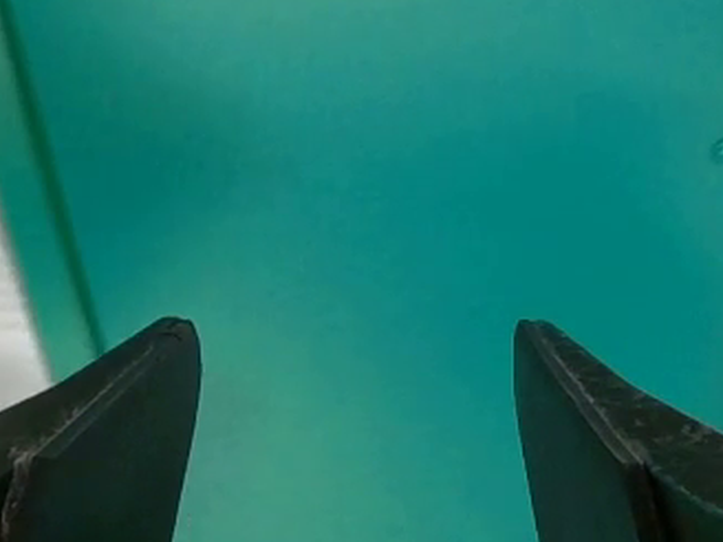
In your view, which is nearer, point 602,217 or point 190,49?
point 190,49

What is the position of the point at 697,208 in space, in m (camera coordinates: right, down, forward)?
(0.121, -0.023, 0.307)

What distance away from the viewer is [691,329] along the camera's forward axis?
1.029 feet

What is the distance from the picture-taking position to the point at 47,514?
0.085 metres

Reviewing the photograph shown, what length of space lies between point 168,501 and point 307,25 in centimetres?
11.9

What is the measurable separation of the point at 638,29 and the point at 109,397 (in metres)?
0.228

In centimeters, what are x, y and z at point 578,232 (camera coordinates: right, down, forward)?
(6.8, -1.2, 27.0)

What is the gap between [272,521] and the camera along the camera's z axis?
0.216m

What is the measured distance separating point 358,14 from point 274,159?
0.043m

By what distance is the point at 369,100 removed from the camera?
216 millimetres

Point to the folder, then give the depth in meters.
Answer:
(382, 78), 0.218 meters

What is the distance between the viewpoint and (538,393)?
124mm

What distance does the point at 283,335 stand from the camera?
0.691ft

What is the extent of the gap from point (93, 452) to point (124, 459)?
1.1cm

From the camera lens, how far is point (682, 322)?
310 mm

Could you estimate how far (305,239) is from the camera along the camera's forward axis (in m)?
0.211

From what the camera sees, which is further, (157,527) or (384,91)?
(384,91)
